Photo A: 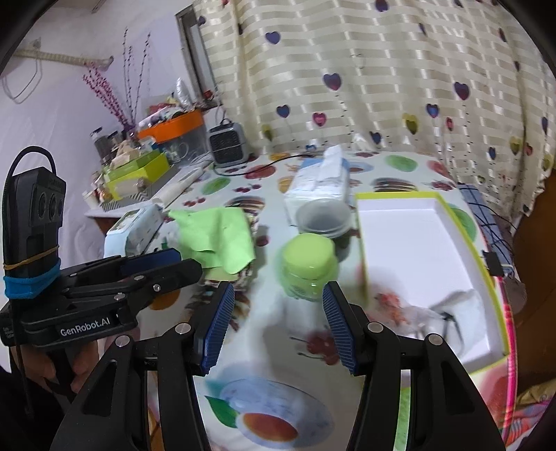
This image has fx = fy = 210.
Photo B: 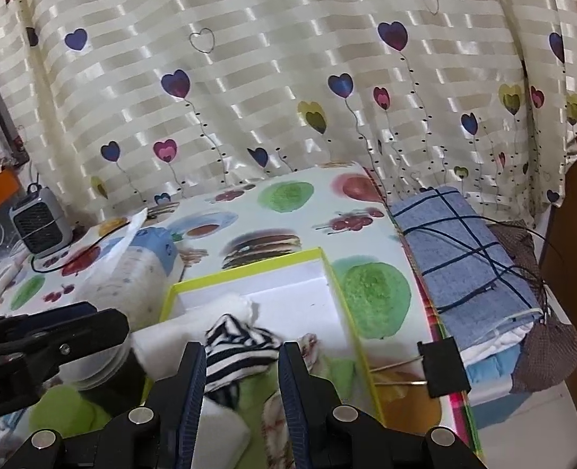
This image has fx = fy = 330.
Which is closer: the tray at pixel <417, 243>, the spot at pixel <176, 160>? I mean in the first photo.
The tray at pixel <417, 243>

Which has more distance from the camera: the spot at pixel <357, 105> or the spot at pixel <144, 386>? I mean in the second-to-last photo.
The spot at pixel <357, 105>

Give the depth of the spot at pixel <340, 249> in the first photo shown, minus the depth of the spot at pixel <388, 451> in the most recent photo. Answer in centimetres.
22 cm

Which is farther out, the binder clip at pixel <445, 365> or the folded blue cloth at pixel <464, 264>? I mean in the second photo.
The folded blue cloth

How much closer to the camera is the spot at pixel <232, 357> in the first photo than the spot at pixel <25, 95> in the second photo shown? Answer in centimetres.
30 cm

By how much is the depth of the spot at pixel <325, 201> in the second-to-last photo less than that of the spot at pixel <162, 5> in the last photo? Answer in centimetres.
22 cm

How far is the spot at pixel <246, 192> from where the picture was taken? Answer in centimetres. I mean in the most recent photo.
54 cm

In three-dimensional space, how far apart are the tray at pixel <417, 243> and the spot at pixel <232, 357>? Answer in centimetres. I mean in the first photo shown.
27 cm

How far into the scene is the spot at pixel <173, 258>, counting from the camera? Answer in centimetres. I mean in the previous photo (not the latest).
18 cm

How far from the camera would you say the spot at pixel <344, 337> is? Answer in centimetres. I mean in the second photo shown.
25 cm

